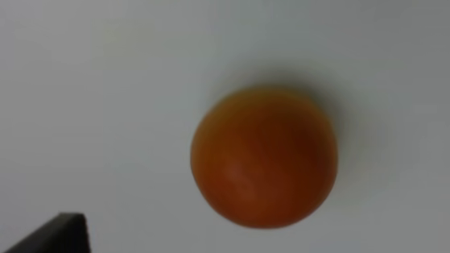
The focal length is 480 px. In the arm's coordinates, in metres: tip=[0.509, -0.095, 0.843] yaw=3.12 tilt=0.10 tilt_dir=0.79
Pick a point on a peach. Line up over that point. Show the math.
Peach: pixel (263, 156)
Spot straight below the gripper: (283, 58)
Offset right in the picture ≈ -0.007 m
Offset up in the picture ≈ -0.019 m
Picture right, in the arm's axes = (cos(yaw), sin(yaw)) = (cos(3.12), sin(3.12)) = (-1.000, 0.022)
Picture up, in the arm's axes = (-sin(yaw), cos(yaw)) = (-0.022, -1.000)
Move = offset right × picture right + offset up × picture up = -0.007 × (-1.000, 0.022) + (-0.019) × (-0.022, -1.000) = (0.007, 0.019) m
New position = tip + move = (0.509, -0.095) + (0.007, 0.019) = (0.516, -0.076) m
Distance to move = √(0.007² + 0.019²) = 0.02025 m
Lined up to begin with (within 0.02 m)? 0.02025 ≥ 0.02, so no
